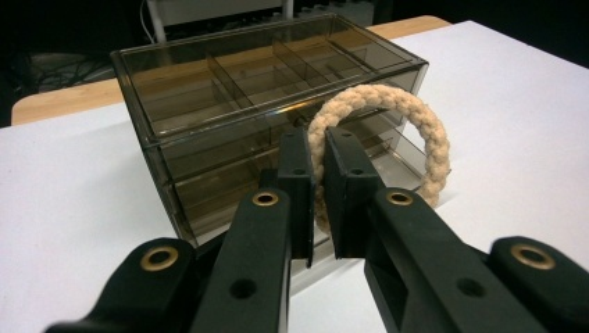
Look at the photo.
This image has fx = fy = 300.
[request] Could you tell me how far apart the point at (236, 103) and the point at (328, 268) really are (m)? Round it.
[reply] About 0.15 m
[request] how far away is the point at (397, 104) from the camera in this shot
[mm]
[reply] About 105 mm
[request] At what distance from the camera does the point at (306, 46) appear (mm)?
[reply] About 332 mm
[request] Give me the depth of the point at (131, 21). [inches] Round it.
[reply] About 61 in
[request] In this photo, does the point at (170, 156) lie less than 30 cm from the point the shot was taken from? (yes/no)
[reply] Yes
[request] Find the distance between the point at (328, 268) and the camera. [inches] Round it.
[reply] About 9 in
